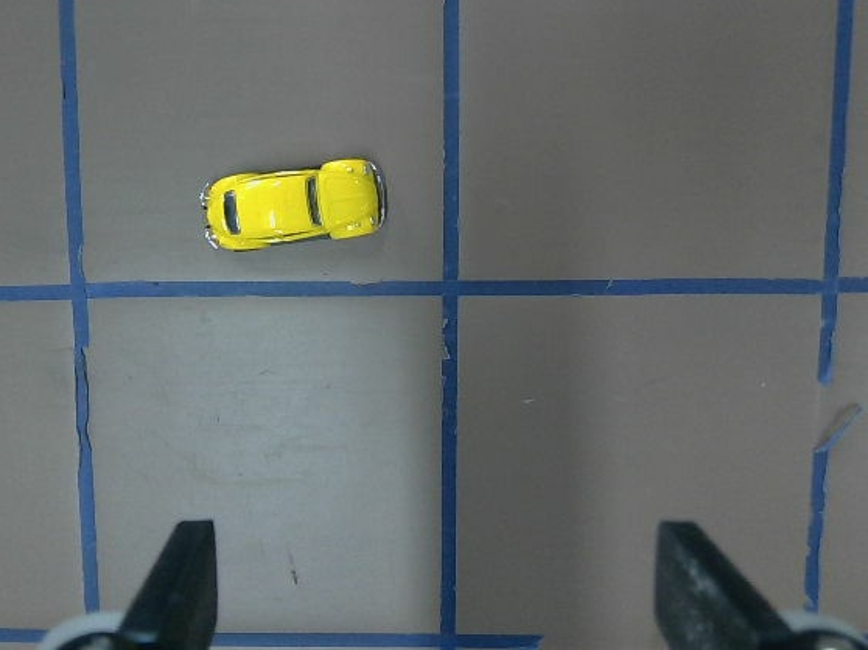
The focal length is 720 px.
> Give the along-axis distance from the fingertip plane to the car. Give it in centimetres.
27.9 cm.
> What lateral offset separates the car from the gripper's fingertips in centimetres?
Left: 3.5 cm.
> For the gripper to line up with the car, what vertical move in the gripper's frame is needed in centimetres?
Up: 7.6 cm.
